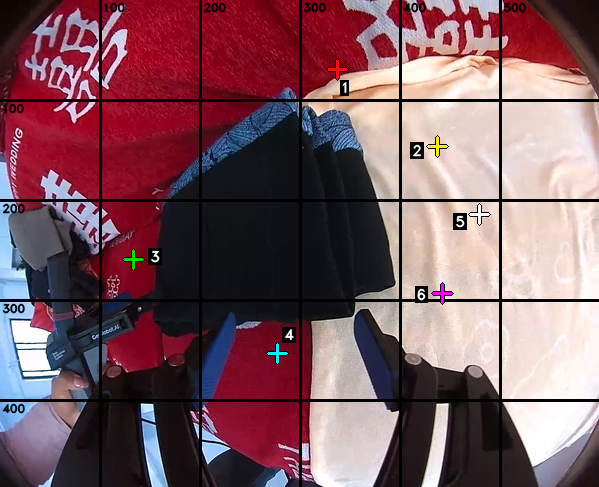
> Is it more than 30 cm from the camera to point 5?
No
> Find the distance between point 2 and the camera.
16.0 cm
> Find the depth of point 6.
14.5 cm
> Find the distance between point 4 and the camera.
21.6 cm
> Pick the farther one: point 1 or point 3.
Point 3
